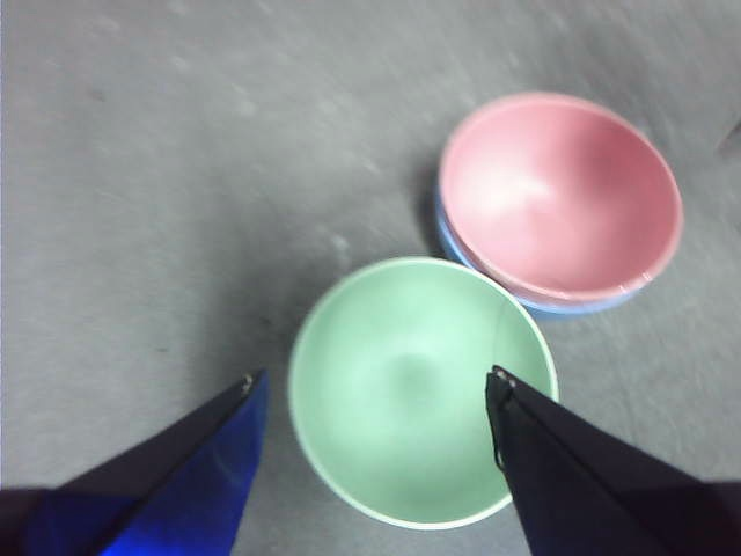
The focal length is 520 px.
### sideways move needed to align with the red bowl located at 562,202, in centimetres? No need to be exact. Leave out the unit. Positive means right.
+15

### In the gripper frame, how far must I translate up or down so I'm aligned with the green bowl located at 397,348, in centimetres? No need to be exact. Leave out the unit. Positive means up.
-10

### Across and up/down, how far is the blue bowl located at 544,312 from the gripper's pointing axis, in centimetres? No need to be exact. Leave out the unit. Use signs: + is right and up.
[+10, -6]

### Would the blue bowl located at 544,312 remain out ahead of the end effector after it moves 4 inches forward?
Yes.

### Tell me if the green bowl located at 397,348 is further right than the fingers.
Yes.

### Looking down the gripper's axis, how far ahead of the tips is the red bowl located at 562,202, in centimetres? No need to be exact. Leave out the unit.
30

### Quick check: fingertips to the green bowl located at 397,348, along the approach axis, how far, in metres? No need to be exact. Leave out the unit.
0.21

